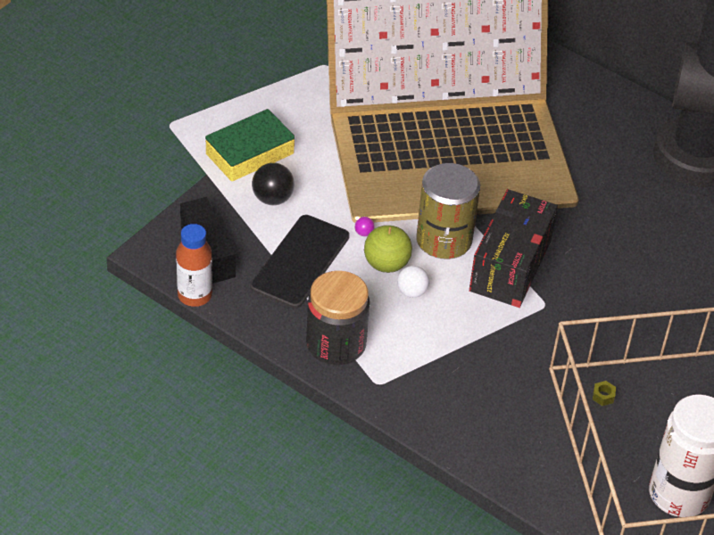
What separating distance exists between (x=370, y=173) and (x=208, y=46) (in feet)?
4.300

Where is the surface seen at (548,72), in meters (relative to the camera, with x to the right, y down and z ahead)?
(0.277, -0.282, 2.549)

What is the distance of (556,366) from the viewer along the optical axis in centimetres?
216.9

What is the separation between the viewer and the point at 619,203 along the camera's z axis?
237.5 centimetres

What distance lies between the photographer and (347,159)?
2.388 m

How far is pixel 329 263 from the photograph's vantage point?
7.428 ft

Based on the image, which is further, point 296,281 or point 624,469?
point 296,281

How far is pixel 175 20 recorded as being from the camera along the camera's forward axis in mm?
3649

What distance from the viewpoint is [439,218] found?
2.231m

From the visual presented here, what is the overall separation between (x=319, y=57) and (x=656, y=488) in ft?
5.788

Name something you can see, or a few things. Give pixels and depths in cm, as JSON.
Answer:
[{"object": "jar", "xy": [337, 317], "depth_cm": 209.2}, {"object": "box", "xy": [512, 248], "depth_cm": 221.1}]

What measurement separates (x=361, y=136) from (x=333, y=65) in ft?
0.349

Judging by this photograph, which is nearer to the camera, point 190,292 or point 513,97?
point 190,292

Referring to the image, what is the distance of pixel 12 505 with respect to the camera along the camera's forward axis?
282.2cm

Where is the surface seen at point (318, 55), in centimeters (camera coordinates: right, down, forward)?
(-7.9, -43.3, 359.8)

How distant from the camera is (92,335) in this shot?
3068 mm

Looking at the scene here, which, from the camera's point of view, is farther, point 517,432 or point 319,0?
point 319,0

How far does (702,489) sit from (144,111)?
1.769 meters
